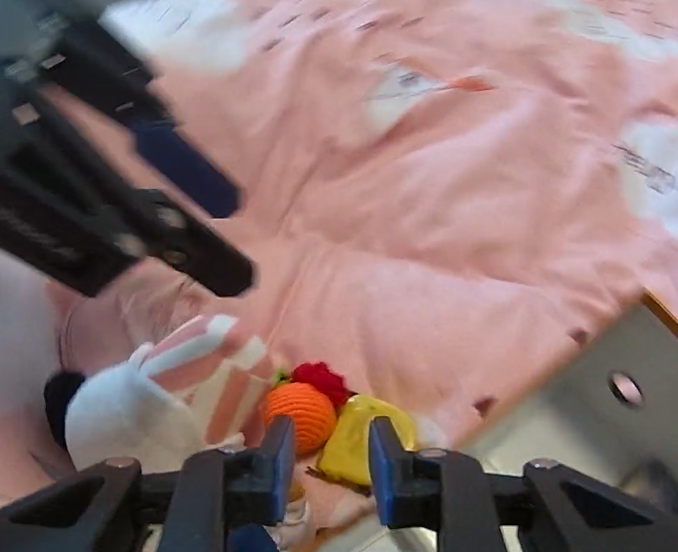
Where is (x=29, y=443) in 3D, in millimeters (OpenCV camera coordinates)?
(-168, 88, 228)

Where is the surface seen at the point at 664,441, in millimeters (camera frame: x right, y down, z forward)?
(192, 93, 242)

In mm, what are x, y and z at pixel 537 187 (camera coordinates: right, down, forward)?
(155, -71, 372)

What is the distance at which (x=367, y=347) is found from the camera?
0.317 meters

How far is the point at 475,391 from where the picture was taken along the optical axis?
29.4 cm

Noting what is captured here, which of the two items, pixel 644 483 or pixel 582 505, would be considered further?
pixel 644 483

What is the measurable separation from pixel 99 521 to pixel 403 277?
293 mm

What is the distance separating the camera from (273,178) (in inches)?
15.92

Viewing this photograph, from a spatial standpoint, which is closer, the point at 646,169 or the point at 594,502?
the point at 594,502

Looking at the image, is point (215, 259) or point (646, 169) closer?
point (215, 259)

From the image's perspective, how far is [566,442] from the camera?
27.2 cm

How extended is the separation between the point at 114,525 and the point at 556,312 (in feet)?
1.001

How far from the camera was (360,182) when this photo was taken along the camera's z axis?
0.395 meters

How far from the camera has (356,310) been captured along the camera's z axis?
33.2cm

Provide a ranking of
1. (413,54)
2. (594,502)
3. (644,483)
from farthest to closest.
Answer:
(413,54), (644,483), (594,502)

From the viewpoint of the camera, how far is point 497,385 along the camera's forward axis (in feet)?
0.963

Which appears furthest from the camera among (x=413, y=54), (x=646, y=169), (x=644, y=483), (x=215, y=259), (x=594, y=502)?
(x=413, y=54)

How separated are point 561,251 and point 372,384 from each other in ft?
0.555

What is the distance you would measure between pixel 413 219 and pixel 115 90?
0.239m

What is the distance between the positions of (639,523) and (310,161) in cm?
37.6

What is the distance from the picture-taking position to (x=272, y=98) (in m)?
0.436

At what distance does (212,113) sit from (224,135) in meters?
0.027

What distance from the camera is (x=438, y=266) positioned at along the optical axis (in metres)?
0.347
